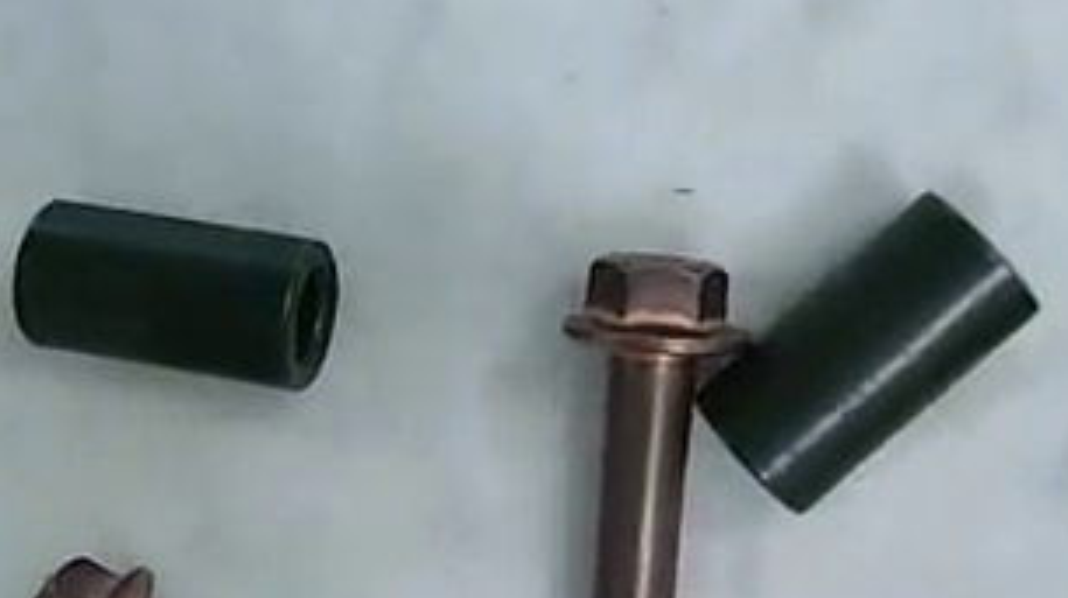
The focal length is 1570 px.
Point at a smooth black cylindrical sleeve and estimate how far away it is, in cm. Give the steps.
Location: (194, 295)
Endpoints: (15, 264), (332, 320)
Size in the image = sqrt((332 - 15)^2 + (320 - 264)^2) = 322 px
Physical size ≈ 3.7 cm
Depth = focal length * physical size / size in the image = 1570 * 3.7 / 322 = 18.0 cm
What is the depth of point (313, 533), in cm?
19.5
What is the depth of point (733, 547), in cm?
18.5
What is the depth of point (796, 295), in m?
0.180
